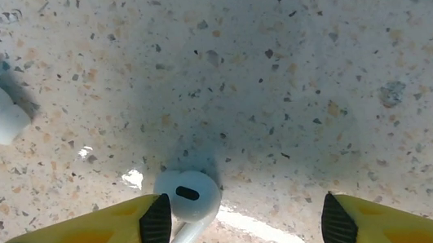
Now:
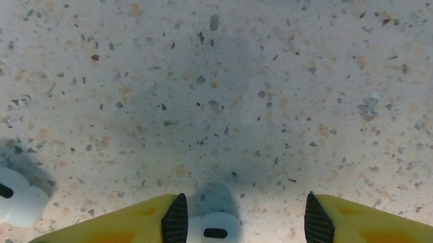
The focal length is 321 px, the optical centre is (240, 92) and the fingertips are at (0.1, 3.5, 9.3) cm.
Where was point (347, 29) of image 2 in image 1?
out of view
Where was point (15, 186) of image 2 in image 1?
out of view
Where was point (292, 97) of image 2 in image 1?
[303, 63]
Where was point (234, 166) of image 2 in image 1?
[224, 127]
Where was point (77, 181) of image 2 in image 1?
[60, 109]
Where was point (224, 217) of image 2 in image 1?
[203, 179]
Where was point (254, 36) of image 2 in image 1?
out of view
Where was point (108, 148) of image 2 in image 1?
[94, 82]
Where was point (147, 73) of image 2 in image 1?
[145, 7]
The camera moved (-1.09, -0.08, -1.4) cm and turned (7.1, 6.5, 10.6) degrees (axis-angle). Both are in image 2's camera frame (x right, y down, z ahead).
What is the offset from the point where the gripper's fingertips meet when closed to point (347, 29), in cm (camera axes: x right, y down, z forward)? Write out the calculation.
In image 1: out of view, so can't triangulate
Depth by eye ≈ 11.4 cm
Right of the camera = (x − centre x) × depth / focal length = (347 − 240) × 11.4 / 321 = 3.8 cm
Down from the camera = (y − centre y) × depth / focal length = (29 − 92) × 11.4 / 321 = -2.2 cm
From the fingertips = (right, down, depth) − fingertips = (3.8, -2.2, 11.4) − (0.1, 3.5, 9.3) = (3.7, -5.7, 2.1) cm
Is that point where the fingertips would close? no
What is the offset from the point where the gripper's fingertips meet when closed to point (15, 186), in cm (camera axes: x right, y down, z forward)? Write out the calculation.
In image 1: out of view, so can't triangulate
Depth by eye ≈ 9.7 cm
Right of the camera = (x − centre x) × depth / focal length = (15 − 240) × 9.7 / 321 = -6.8 cm
Down from the camera = (y − centre y) × depth / focal length = (186 − 92) × 9.7 / 321 = 2.8 cm
From the fingertips = (right, down, depth) − fingertips = (-6.8, 2.8, 9.7) − (0.1, 3.5, 9.3) = (-6.9, -0.7, 0.4) cm
Is that point where the fingertips would close? no
